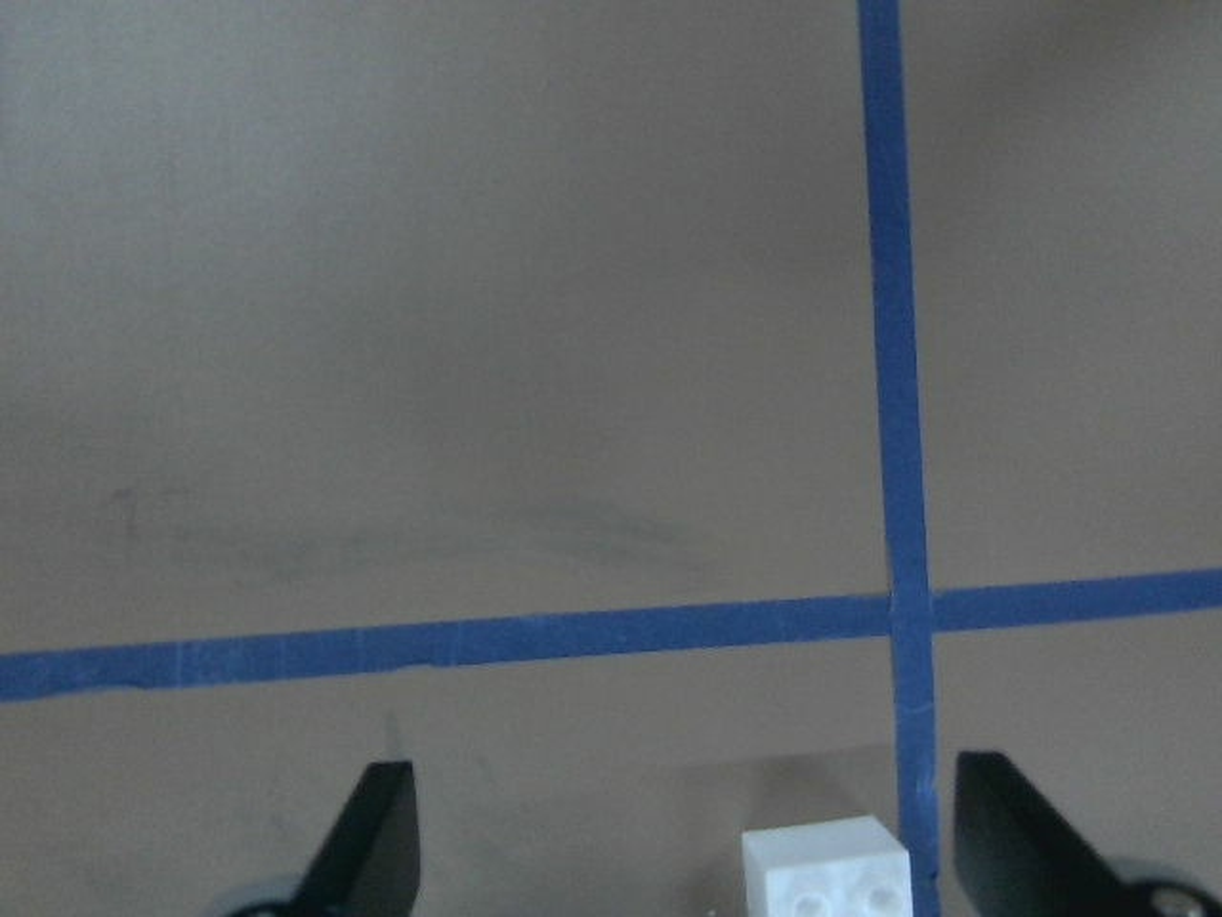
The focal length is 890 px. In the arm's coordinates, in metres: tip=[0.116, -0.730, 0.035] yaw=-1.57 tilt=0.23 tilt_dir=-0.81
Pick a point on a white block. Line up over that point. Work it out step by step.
White block: pixel (829, 868)
Where the gripper would land: (639, 724)
Error right in the picture ~ 0.036 m
Error up in the picture ~ -0.028 m
Picture right, in the arm's axes = (cos(yaw), sin(yaw)) = (cos(-1.57), sin(-1.57)) = (0.001, -1.000)
Picture up, in the arm's axes = (-sin(yaw), cos(yaw)) = (1.000, 0.001)
Move = error right * picture right + error up * picture up = 0.036 * (0.001, -1.000) + (-0.028) * (1.000, 0.001) = (-0.028, -0.036) m
New position = tip + move = (0.116, -0.730) + (-0.028, -0.036) = (0.088, -0.766) m
Length of the move = sqrt((-0.028)**2 + (-0.036)**2) = 0.046 m
Lined up before the move (within 0.02 m)? 0.046 >= 0.02, so no
